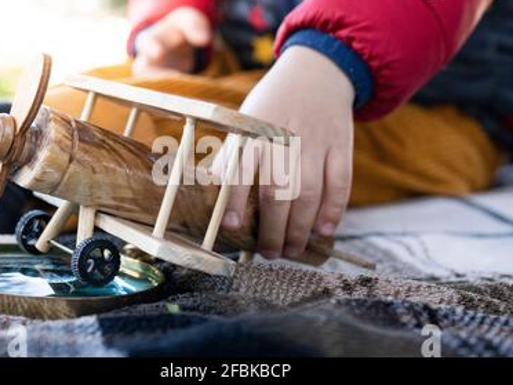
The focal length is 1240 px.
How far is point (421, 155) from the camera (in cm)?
91.9
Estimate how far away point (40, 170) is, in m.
0.528
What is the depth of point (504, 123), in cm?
96.1
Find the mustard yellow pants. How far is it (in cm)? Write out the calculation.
Pixel: (377, 146)
Edges: (50, 89), (497, 167)
Size in pixels = √((497 − 50)² + (167 − 89)²) = 454 px
Real size ≈ 33.6 cm
Distance = focal length × real size / size in pixels = 1240 × 33.6 / 454 = 91.8 cm
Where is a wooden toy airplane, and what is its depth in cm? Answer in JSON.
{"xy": [117, 180], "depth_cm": 54.7}
